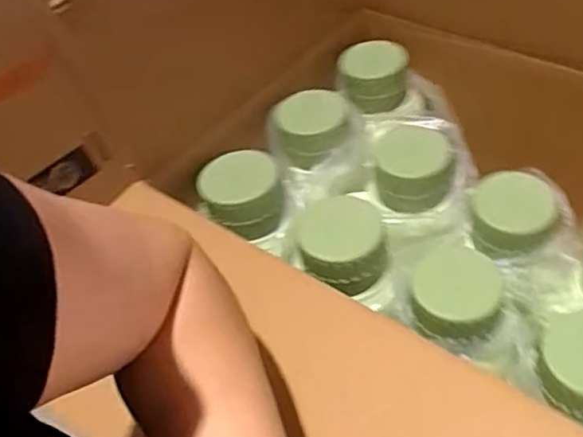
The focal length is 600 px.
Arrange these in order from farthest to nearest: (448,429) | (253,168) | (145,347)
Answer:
(253,168), (448,429), (145,347)

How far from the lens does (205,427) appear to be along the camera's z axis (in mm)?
342

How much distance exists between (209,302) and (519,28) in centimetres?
60.8

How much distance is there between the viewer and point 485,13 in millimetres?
763

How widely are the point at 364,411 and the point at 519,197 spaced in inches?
11.50

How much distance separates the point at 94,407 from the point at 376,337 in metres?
0.228

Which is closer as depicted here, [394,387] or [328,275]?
[394,387]

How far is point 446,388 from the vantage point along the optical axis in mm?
470

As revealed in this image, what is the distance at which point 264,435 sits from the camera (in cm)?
34.7

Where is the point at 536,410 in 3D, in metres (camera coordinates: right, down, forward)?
(0.188, 0.148, 0.440)

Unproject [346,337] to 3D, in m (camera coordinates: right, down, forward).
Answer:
(0.048, 0.101, 0.514)

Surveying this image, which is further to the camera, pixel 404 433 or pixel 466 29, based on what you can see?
pixel 466 29

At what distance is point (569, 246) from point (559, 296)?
0.056 metres

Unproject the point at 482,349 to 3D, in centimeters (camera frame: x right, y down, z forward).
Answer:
(18.5, 12.8, 56.2)

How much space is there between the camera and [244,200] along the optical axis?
682mm

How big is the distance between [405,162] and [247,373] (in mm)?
442

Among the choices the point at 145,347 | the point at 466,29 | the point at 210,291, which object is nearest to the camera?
the point at 145,347

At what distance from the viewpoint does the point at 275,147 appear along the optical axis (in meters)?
0.766

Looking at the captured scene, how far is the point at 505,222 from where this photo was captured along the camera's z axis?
0.624m

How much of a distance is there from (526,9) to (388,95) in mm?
215

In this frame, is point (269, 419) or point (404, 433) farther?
point (404, 433)

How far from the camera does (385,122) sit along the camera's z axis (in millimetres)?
766

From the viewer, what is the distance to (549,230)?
61.7 cm
